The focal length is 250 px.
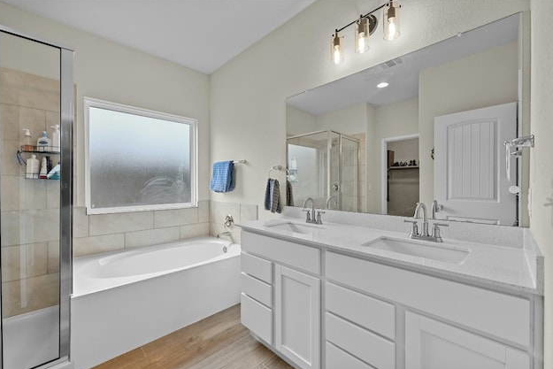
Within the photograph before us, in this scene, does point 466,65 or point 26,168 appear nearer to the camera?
point 466,65

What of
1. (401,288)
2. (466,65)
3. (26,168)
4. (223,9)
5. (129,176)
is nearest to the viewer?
(401,288)

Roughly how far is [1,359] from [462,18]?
10.8 ft

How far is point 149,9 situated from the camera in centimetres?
211

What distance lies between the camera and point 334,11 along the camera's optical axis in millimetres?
1923

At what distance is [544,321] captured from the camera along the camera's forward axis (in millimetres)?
731

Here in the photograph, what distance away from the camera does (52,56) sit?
163cm

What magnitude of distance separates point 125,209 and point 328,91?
7.92ft

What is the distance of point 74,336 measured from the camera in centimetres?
162

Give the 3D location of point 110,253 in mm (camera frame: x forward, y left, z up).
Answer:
(2517, 1696, -704)

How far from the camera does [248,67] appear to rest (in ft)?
8.94

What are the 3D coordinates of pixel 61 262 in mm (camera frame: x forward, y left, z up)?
(1634, 1423, -516)

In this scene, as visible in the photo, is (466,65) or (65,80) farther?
(65,80)

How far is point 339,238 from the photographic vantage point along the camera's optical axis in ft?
4.68

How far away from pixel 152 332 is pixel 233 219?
52.8 inches

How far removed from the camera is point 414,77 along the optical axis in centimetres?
154

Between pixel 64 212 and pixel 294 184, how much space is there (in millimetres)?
1713

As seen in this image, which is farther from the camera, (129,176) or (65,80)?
(129,176)

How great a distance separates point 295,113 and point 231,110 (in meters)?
1.05

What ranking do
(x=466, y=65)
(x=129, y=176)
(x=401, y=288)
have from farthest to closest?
(x=129, y=176) > (x=466, y=65) > (x=401, y=288)

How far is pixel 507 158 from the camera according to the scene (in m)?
1.20

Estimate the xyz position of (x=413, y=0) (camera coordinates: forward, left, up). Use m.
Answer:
(1.54, -0.85, 1.14)

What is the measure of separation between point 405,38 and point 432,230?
1.21m
